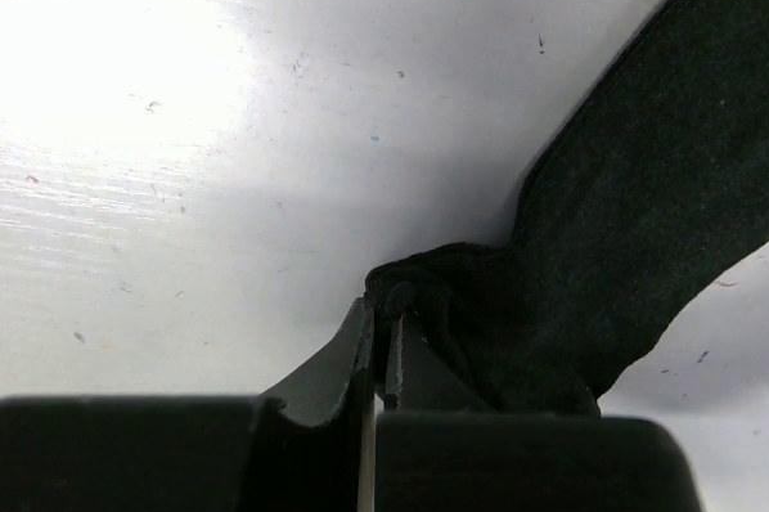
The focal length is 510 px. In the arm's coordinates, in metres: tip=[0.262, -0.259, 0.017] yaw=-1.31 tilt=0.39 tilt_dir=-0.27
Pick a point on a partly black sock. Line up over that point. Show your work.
Partly black sock: at (687, 160)
Spot straight below the gripper: (384, 294)
Offset right in the picture ~ 0.086 m
Offset up in the picture ~ 0.042 m
Picture right, in the arm's axes = (cos(yaw), sin(yaw)) = (cos(-1.31), sin(-1.31)) = (0.258, -0.966)
Picture up, in the arm's axes = (-sin(yaw), cos(yaw)) = (0.966, 0.258)
Move = offset right * picture right + offset up * picture up = 0.086 * (0.258, -0.966) + 0.042 * (0.966, 0.258) = (0.063, -0.072) m
Goal = tip + move = (0.262, -0.259) + (0.063, -0.072) = (0.325, -0.331) m
Distance to move = sqrt(0.063**2 + (-0.072)**2) = 0.096 m
Lined up before moving (within 0.02 m)? 0.096 >= 0.02, so no
